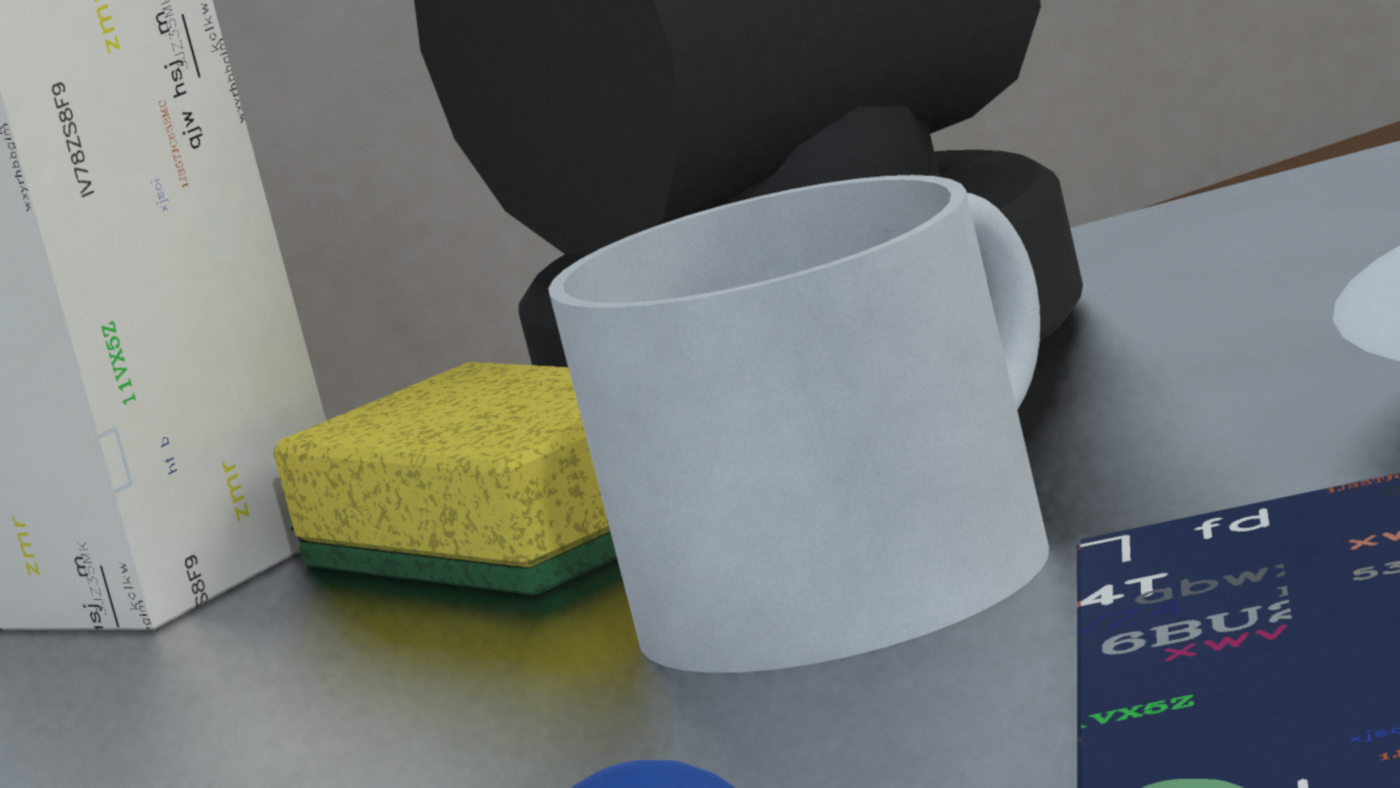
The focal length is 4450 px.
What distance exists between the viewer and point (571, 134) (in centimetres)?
105.6

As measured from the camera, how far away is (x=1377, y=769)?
69.2 cm

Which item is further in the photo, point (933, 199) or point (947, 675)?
point (933, 199)

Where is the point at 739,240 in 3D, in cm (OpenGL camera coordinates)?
(0.8, 3.2, -93.0)

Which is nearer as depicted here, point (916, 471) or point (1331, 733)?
point (1331, 733)

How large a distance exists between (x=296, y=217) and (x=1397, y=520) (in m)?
3.05

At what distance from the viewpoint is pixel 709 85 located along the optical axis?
1022 millimetres

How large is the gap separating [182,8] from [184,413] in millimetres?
93

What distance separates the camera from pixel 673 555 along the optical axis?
87.3cm

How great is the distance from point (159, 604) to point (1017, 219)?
22.3cm

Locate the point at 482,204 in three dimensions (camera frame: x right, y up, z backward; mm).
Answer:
(-190, 166, -3888)

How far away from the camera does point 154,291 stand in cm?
101.4

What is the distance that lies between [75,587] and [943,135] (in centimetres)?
306.6

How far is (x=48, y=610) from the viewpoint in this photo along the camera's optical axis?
103.0cm

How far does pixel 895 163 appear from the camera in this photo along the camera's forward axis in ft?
3.51

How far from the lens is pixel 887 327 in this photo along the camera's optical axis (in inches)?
33.70
